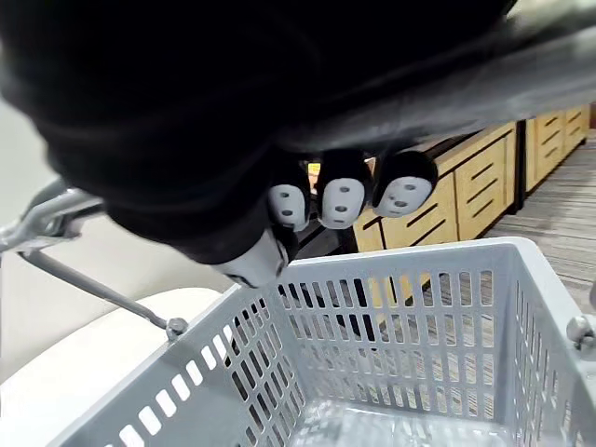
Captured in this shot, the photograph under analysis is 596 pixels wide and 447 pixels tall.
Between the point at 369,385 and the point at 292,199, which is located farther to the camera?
the point at 369,385

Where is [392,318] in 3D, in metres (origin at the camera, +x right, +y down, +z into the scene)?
(0.099, 0.081, 0.274)

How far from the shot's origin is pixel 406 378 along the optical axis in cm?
28.4

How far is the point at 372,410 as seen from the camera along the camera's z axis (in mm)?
307

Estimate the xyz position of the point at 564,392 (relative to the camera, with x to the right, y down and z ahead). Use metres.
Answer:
(0.111, 0.064, 0.111)

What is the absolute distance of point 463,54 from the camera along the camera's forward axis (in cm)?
4.9

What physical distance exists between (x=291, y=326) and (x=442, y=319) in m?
0.156

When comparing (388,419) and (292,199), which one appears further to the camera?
(388,419)

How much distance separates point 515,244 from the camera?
197mm

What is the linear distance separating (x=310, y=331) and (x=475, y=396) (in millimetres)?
169

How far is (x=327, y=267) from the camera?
10.94 inches

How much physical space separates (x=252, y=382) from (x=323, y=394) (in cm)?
10.0

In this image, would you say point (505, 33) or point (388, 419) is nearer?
point (505, 33)

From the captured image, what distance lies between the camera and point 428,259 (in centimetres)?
23.7

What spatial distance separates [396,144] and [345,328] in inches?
10.40

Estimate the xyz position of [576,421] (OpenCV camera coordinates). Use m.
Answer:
(0.109, 0.071, 0.103)

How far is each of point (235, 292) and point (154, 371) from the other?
9.2cm

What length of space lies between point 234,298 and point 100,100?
9.38 inches

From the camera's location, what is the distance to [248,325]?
282 mm

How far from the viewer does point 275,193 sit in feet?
0.267

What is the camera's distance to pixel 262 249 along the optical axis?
3.43 inches

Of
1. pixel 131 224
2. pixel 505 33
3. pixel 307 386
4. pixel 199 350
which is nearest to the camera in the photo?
pixel 505 33

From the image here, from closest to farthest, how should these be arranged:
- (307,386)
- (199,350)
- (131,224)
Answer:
(131,224) → (199,350) → (307,386)
